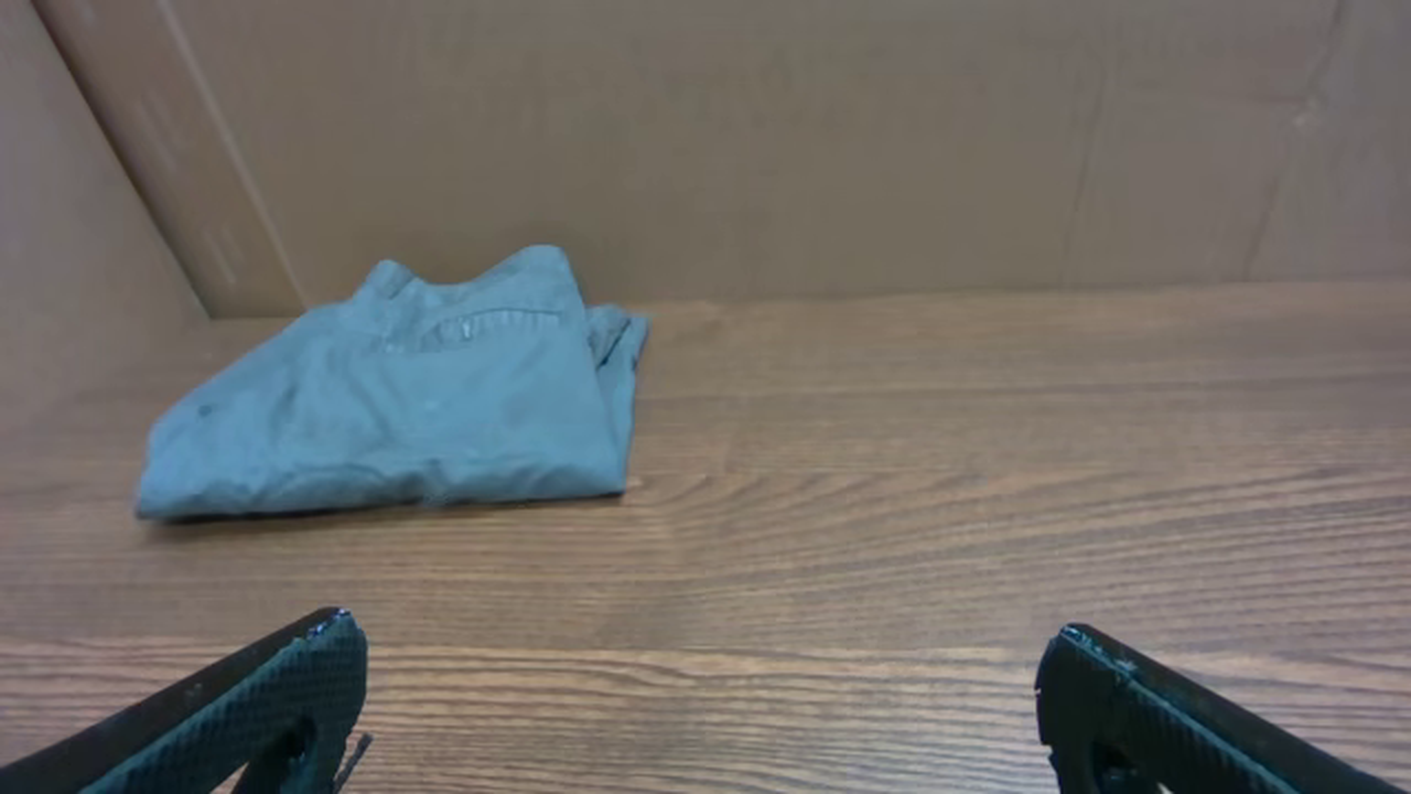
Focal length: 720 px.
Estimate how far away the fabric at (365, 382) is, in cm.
45.4
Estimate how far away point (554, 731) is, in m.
0.273
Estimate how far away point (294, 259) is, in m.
0.625
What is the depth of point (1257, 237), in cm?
55.2
